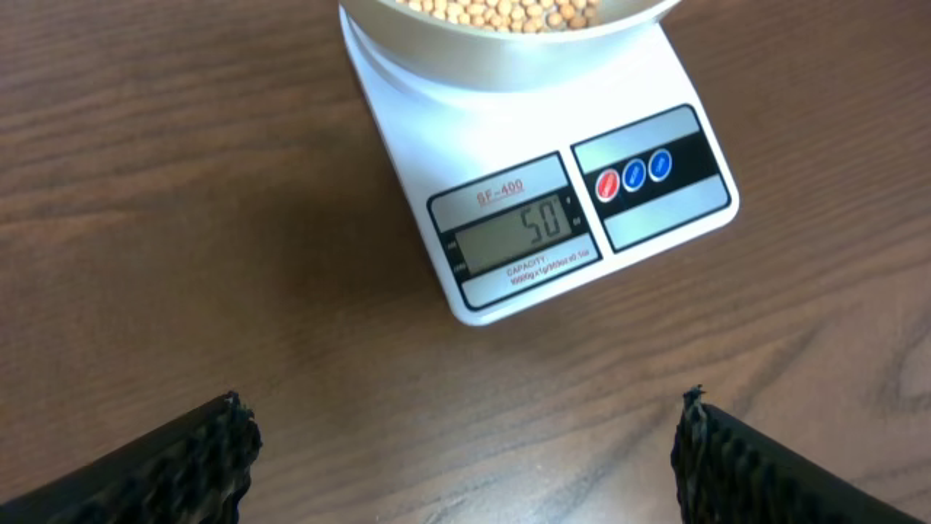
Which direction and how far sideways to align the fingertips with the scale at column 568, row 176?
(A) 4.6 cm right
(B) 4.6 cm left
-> A
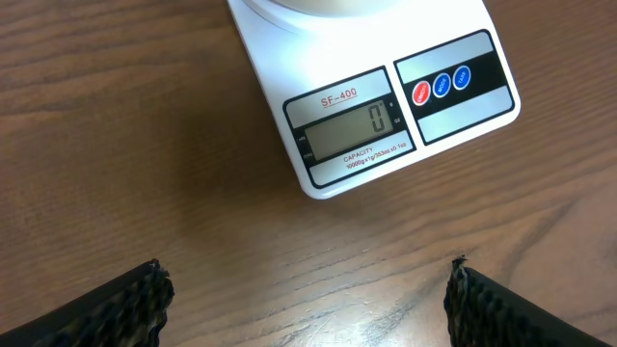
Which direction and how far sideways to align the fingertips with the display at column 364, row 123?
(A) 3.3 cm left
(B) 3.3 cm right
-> B
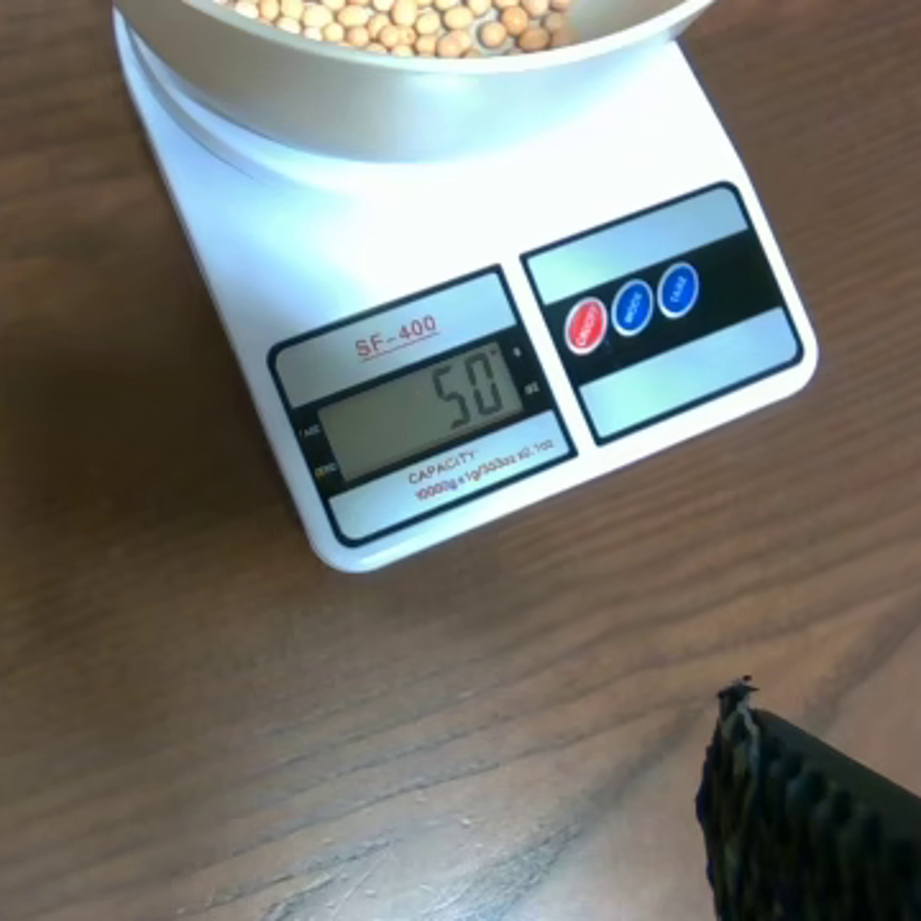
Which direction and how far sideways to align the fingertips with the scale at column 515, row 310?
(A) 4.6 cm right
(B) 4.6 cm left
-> A
